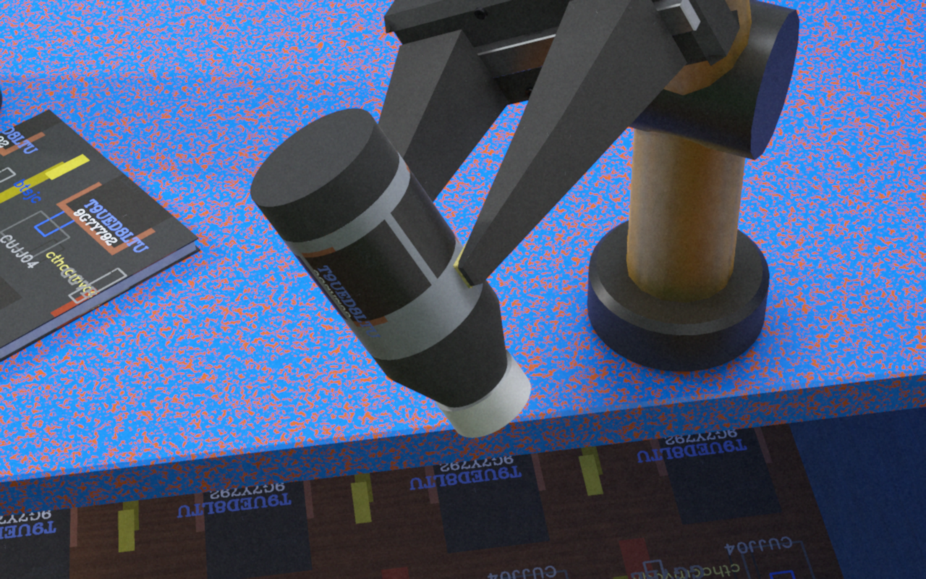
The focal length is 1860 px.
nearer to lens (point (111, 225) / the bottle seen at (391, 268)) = The bottle seen at (391, 268).
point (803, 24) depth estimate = 119.0 cm.
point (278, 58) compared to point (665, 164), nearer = Point (665, 164).
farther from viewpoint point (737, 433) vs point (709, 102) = Point (737, 433).
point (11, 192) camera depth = 107.0 cm.
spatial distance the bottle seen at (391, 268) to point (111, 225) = 51.0 cm.
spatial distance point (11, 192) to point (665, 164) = 39.6 cm.
